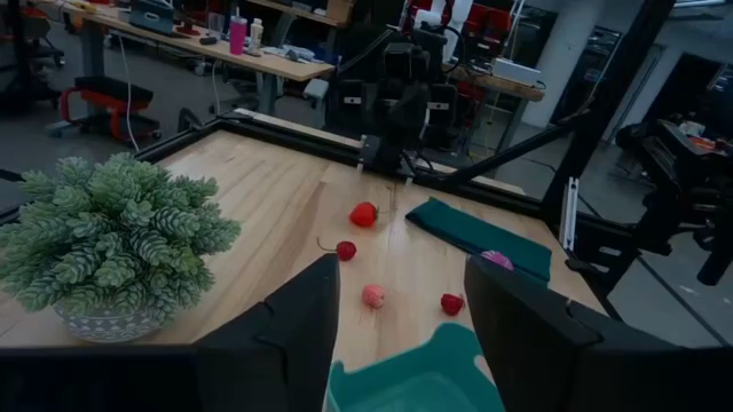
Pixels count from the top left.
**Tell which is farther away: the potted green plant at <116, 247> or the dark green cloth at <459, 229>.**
the dark green cloth

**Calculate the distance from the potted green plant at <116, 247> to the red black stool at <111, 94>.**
2844 millimetres

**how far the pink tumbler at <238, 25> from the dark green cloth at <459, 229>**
2018 millimetres

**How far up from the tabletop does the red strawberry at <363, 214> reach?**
24 millimetres

